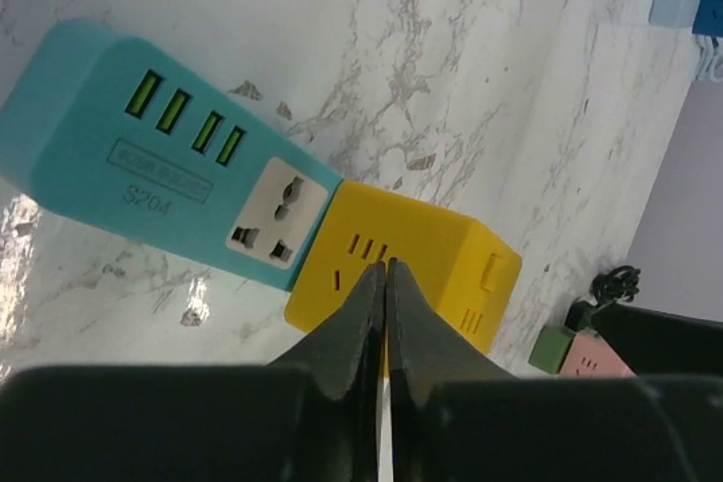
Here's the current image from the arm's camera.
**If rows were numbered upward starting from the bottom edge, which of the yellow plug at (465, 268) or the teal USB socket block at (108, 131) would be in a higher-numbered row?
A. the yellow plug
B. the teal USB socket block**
B

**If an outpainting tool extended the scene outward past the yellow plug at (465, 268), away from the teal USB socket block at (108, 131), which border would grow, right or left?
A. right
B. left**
A

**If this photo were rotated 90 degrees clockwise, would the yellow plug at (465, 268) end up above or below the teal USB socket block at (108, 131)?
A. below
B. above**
A

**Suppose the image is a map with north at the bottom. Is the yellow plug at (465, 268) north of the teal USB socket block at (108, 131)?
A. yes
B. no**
A

